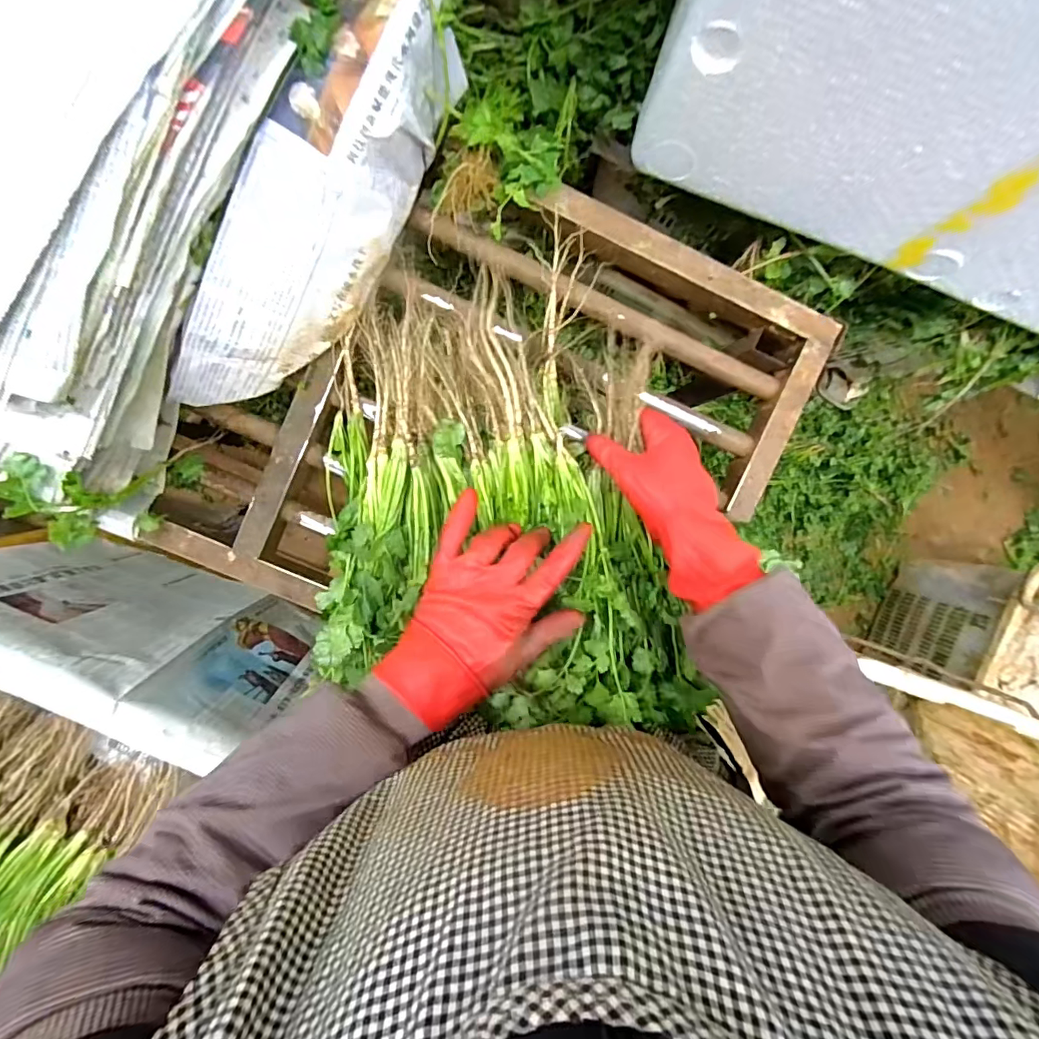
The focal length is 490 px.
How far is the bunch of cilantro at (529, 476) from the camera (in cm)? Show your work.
Endpoints: (498, 280), (498, 725)
Real size ≈ 37.0 cm
Size in the image = 725 − 280 = 445 px
Distance from the camera = focal length × real size ÷ size in the image = 490 × 37.0 ÷ 445 = 40.7 cm
